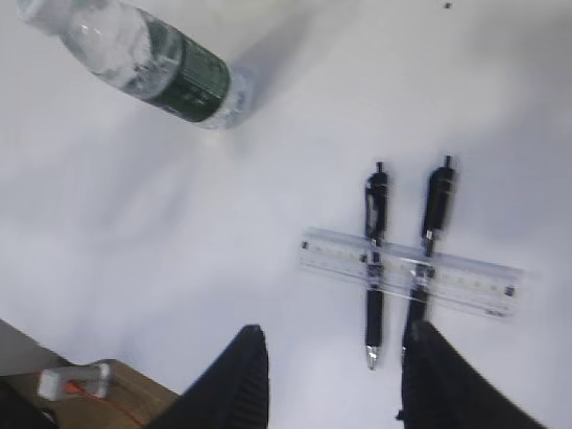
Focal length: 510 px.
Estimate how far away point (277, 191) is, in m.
0.42
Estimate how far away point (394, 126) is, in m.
0.38
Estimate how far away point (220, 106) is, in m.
0.42
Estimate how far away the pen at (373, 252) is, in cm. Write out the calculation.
True size ≈ 14.6 cm
Opposite edges: (369, 368), (377, 163)
Size in the image = √((377 − 369)² + (368 − 163)²) = 205 px
Distance from the camera = focal length × true size / size in the image = 510 × 14.6 / 205 = 36.3 cm
